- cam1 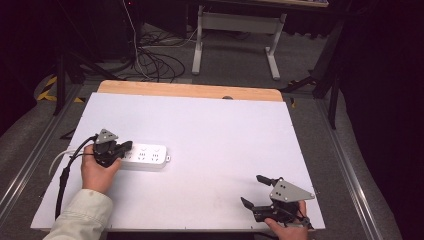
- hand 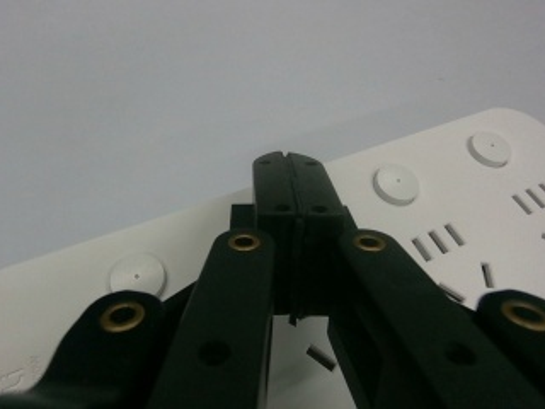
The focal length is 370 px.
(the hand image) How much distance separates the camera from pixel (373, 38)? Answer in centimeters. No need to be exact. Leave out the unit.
23
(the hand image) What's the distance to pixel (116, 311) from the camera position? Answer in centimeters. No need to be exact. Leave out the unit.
6
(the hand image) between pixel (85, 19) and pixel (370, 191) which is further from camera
pixel (85, 19)
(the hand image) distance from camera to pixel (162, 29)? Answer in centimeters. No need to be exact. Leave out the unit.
21
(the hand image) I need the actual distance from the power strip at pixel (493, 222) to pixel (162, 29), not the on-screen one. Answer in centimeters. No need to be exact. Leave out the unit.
19
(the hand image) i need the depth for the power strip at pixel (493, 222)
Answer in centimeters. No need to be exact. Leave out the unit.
12
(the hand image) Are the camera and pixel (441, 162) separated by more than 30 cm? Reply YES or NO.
NO.
